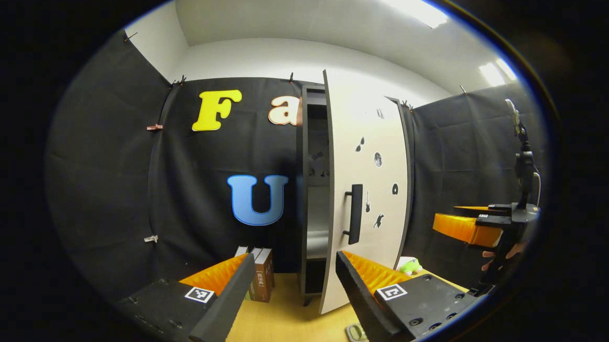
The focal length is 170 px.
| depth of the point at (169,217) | 65.6 centimetres |
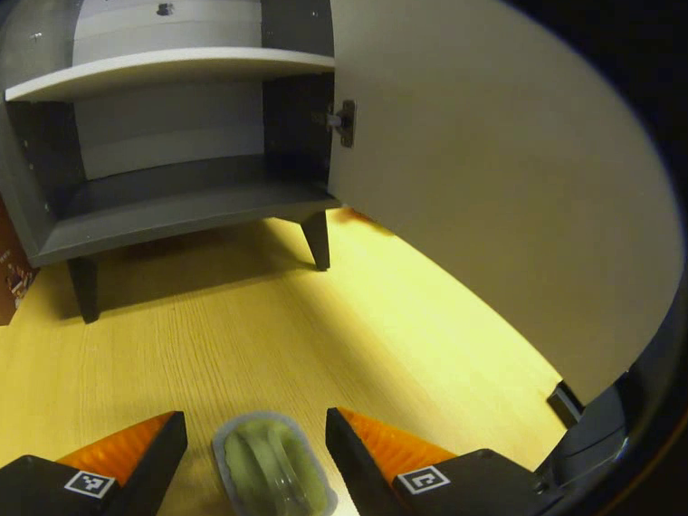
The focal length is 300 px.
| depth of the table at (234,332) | 28.8 centimetres |
